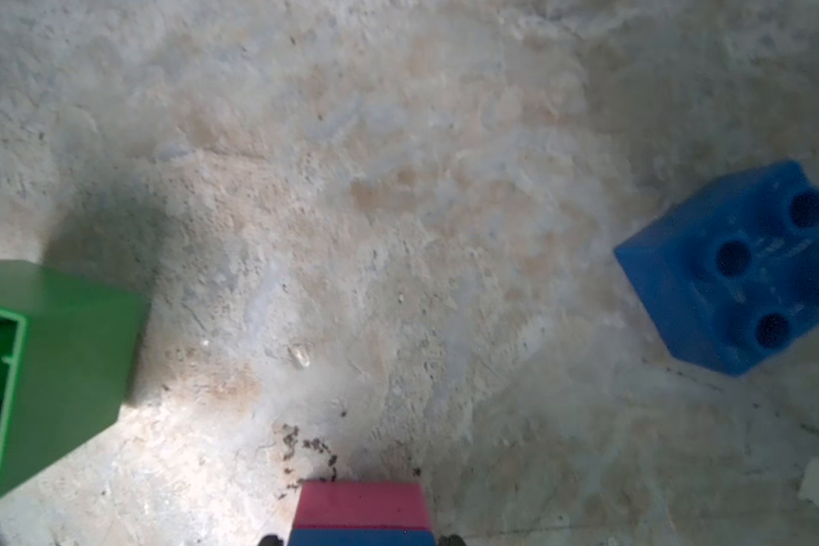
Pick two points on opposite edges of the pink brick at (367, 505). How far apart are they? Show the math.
True size: about 3.0 cm
Edge pixels: (298, 504), (427, 506)
Size in pixels = sqrt((427 - 298)^2 + (506 - 504)^2) = 129 px
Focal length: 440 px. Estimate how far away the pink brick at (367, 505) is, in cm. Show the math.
Depth = focal length * true size / size in pixels = 440 * 3.0 / 129 = 10.2 cm
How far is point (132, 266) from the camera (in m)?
0.110
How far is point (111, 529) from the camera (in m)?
0.117
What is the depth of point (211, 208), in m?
0.108
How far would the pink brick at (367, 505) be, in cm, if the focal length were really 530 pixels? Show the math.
Depth = focal length * true size / size in pixels = 530 * 3.0 / 129 = 12.3 cm
